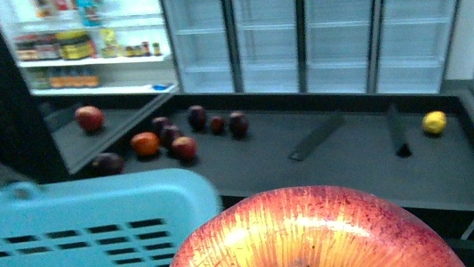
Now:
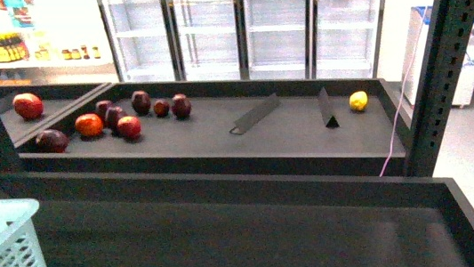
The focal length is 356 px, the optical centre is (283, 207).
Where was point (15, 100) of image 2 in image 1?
[78, 113]
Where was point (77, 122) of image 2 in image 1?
[134, 141]
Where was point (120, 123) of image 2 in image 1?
[176, 144]
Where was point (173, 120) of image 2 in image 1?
[230, 138]
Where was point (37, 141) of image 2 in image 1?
[95, 165]
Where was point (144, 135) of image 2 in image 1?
[199, 157]
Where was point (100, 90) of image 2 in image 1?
[158, 102]
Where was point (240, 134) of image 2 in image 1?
[300, 160]
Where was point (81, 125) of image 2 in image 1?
[137, 144]
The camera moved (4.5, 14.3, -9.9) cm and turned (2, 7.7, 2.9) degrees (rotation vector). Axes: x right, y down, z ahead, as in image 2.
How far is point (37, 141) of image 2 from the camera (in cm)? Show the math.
Same point in image 1: (95, 165)
Lens distortion: small
With the camera's turn undone = (95, 165) rotated by (-2, -7.7, -2.9) degrees = (28, 186)
Disparity in y = 186 - 141 = 45 px
Pixels from centre = 186 - 207 = -21 px
Depth = (focal length · move down - pixels from centre · move ahead) / disparity = (356 · 14.3 - (-21) · (-9.9)) / 45 = (5090.8 - 207.9) / 45 = 4882.9 / 45 = 108.5 cm
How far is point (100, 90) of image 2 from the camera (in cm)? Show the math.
Same point in image 1: (158, 102)
Lens distortion: small
With the camera's turn undone = (158, 102) rotated by (-2, -7.7, -2.9) degrees = (98, 118)
Disparity in y = 118 - 90 = 28 px
Pixels from centre = 118 - 207 = -89 px
Depth = (focal length · move down - pixels from centre · move ahead) / disparity = (356 · 14.3 - (-89) · (-9.9)) / 28 = (5090.8 - 881.1) / 28 = 4209.7 / 28 = 150.3 cm
